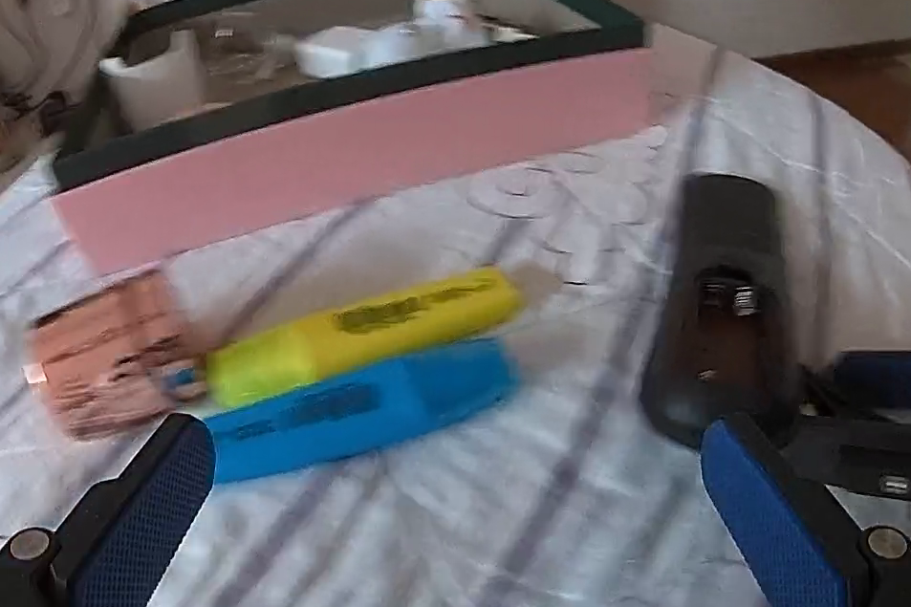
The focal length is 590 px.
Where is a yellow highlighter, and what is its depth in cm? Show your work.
Position in the image: (372, 332)
Endpoints: (205, 381), (518, 287)
Size in the image = √((518 − 205)² + (381 − 287)²) = 327 px
True size ≈ 10.8 cm
Distance = focal length × true size / size in the image = 590 × 10.8 / 327 = 19.5 cm
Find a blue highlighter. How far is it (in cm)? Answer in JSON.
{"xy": [362, 413], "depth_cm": 15.9}
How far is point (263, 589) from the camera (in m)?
0.129
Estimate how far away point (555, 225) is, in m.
0.234
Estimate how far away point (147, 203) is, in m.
0.223
